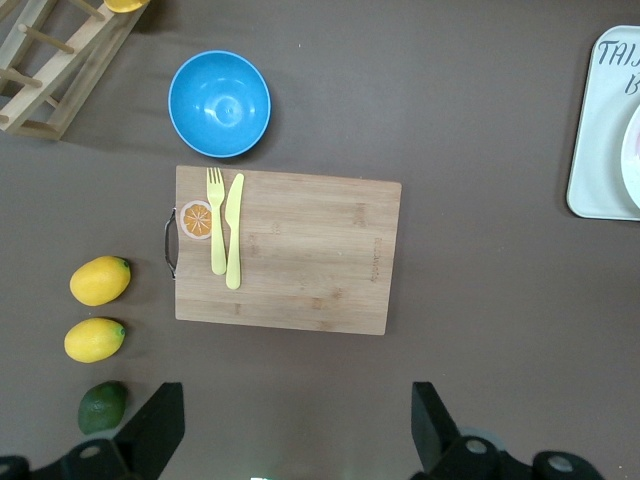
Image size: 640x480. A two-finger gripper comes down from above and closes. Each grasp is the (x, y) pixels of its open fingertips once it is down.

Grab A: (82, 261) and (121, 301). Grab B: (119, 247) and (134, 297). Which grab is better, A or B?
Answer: A

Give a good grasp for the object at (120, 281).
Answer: [[90, 254], [119, 304]]

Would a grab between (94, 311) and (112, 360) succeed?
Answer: Yes

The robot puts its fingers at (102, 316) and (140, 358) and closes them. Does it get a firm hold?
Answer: No

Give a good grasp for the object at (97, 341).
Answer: [[78, 315], [116, 359]]

